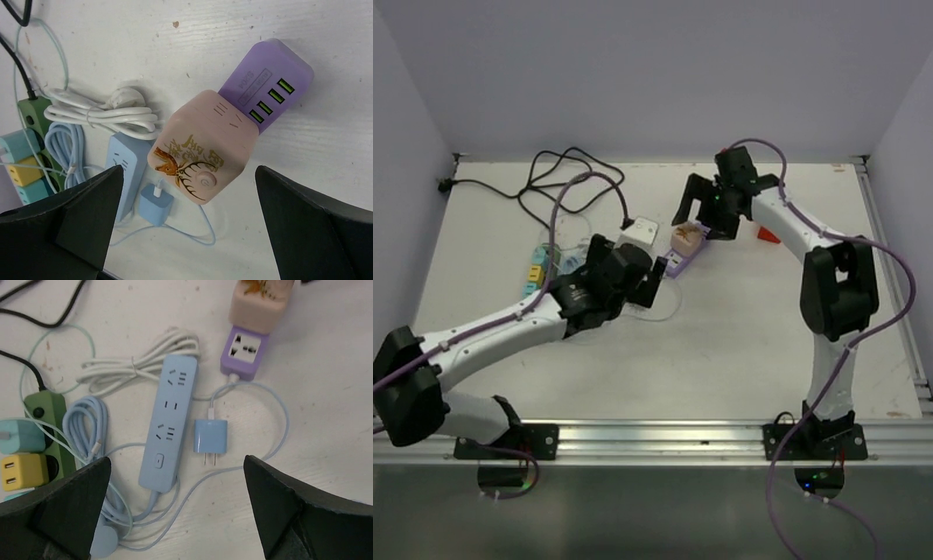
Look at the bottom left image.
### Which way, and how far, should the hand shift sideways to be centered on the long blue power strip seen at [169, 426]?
1.7 centimeters left

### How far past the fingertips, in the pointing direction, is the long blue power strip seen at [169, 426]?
10.5 centimeters

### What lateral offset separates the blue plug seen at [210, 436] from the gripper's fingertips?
3.3 centimeters right

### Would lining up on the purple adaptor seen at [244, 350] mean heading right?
yes

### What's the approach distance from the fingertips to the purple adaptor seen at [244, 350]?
17.8 centimeters

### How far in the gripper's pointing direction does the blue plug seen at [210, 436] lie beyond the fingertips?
9.4 centimeters

